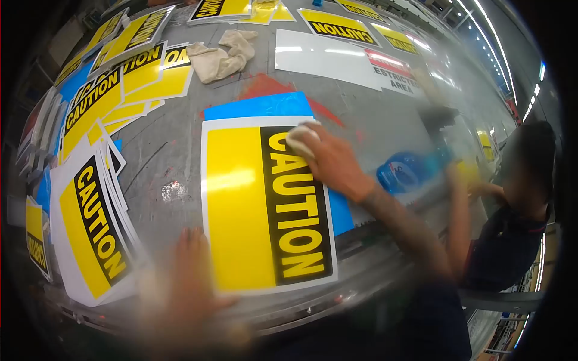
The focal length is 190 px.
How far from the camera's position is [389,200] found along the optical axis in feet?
0.998

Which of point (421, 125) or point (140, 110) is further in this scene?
point (421, 125)

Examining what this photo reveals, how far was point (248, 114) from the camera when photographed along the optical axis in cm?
38.9

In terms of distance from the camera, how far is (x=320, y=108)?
1.406 feet

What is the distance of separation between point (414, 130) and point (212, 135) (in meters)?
0.599

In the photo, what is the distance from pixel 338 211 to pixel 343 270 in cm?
12.8

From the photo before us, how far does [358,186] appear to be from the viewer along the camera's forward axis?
0.310m

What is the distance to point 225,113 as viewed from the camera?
37.9 centimetres

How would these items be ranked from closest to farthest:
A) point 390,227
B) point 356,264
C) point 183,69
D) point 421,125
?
point 390,227, point 356,264, point 183,69, point 421,125

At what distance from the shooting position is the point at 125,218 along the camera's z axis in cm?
28.7

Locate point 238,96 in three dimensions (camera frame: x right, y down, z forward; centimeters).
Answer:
(-10.6, -20.4, 39.8)

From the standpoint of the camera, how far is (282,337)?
0.421 m

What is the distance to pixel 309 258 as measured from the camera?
33.0 centimetres

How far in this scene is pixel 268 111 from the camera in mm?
400

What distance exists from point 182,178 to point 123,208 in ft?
0.546

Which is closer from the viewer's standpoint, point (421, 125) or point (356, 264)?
point (356, 264)

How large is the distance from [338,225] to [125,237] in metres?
0.467

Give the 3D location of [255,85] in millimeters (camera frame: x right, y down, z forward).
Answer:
(-69, -241, 412)

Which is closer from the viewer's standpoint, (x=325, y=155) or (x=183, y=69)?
(x=325, y=155)

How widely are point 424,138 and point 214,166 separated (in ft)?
2.114

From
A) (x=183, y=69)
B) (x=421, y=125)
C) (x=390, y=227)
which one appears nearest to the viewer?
(x=390, y=227)

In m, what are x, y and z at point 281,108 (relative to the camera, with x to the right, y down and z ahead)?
(-0.005, -0.172, 0.409)

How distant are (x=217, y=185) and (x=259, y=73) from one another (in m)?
0.311
